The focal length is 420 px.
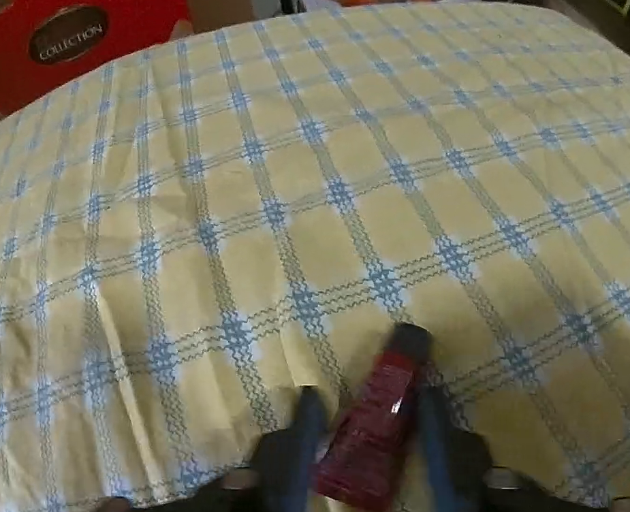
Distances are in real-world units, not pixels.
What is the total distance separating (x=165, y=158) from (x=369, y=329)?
139mm

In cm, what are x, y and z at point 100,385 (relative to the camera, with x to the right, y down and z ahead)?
(-8.1, 4.5, 13.6)

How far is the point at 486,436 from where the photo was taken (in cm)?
11.5

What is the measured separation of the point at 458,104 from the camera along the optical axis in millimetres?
213

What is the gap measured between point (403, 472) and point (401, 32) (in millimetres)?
280

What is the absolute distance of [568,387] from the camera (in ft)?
0.393

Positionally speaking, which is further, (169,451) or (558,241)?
(558,241)

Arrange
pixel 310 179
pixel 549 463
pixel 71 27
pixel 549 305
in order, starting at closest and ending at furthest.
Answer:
1. pixel 549 463
2. pixel 549 305
3. pixel 310 179
4. pixel 71 27

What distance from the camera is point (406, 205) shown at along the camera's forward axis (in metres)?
0.172

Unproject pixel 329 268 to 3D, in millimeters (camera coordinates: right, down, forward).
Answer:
(6, 5, 157)

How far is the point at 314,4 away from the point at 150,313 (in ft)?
1.965

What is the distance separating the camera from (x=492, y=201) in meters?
0.170

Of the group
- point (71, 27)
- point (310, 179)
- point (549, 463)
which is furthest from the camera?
point (71, 27)

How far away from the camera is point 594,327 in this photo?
13.1 cm

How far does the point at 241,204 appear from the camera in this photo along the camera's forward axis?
180 mm

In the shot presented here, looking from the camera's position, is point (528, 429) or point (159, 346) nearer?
point (528, 429)

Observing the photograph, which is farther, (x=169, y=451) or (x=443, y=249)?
(x=443, y=249)

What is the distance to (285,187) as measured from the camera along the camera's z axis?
0.603 feet

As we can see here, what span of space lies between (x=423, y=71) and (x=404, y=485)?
22.6 cm

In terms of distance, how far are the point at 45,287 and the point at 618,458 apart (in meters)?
0.242

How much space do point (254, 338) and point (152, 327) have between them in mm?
41

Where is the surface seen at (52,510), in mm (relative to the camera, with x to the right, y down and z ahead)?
(-99, 87, 109)

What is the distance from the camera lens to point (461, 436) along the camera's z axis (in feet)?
0.296
